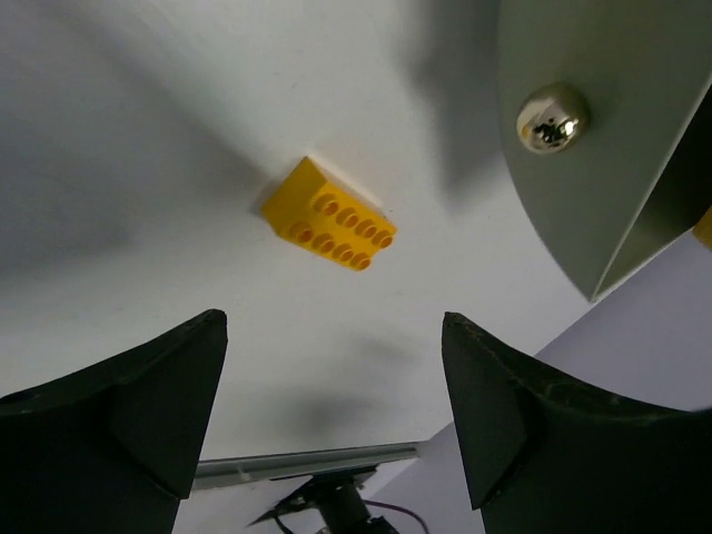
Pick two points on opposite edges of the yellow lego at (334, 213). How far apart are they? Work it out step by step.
True size ~ 3.2 cm
Opposite edges: (307, 249), (351, 193)
Apparent size = sqrt((351 - 307)**2 + (249 - 193)**2) = 71 px
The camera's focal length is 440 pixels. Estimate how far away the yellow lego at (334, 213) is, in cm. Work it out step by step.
Depth = focal length * true size / apparent size = 440 * 3.2 / 71 = 19.8 cm
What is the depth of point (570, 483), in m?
0.063
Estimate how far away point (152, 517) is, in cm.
9.6
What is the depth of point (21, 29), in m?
0.108
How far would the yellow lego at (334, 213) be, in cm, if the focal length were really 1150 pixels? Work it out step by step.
Depth = focal length * true size / apparent size = 1150 * 3.2 / 71 = 51.8 cm
